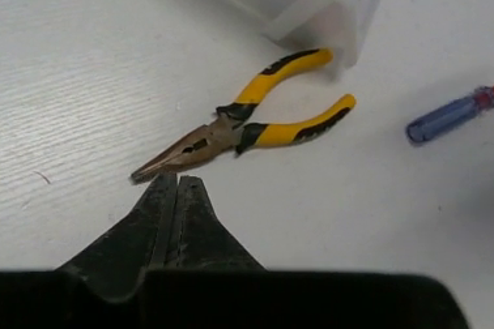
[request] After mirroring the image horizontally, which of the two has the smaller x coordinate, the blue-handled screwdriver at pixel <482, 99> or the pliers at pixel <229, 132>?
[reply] the blue-handled screwdriver
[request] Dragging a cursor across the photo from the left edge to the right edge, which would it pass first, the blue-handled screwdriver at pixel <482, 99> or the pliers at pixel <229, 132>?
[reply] the pliers
